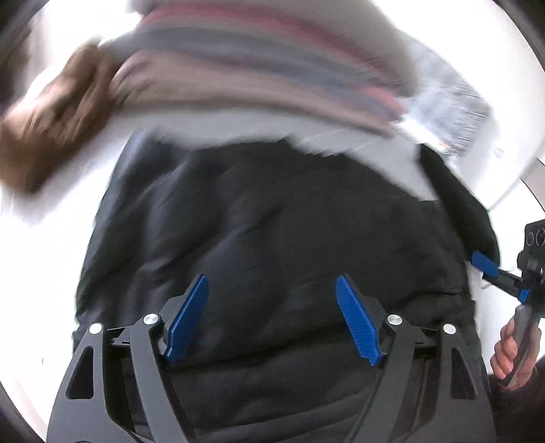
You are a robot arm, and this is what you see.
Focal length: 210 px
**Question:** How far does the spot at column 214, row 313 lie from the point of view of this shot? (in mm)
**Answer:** Approx. 146 mm.

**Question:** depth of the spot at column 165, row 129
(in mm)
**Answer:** Approx. 277 mm.

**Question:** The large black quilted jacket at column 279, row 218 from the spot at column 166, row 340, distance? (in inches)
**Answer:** Approx. 7.2 in.

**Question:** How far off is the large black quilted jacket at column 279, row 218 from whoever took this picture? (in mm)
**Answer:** Approx. 230 mm.

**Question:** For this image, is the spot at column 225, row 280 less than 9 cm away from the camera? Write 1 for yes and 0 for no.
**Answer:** 0

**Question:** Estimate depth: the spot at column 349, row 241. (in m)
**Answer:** Approx. 0.247 m.

